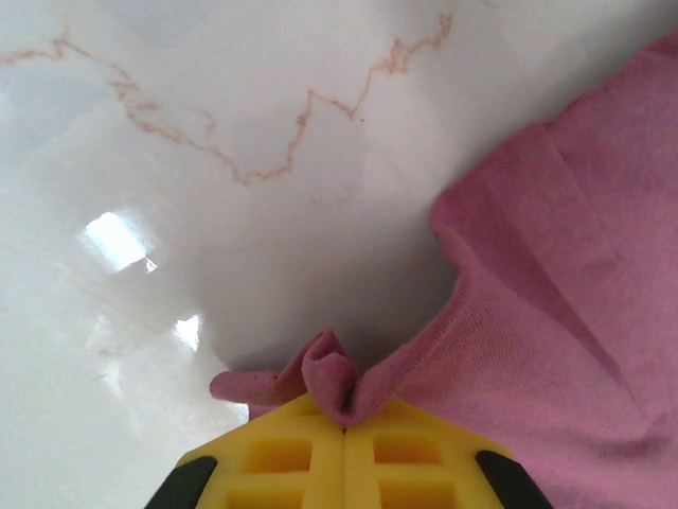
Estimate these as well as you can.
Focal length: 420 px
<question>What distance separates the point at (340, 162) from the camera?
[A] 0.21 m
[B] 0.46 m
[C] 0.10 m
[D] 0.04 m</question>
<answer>C</answer>
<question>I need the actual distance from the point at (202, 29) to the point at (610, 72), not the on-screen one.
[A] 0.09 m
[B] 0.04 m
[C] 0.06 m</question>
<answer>A</answer>
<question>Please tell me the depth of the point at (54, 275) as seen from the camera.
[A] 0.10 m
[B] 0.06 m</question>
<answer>A</answer>
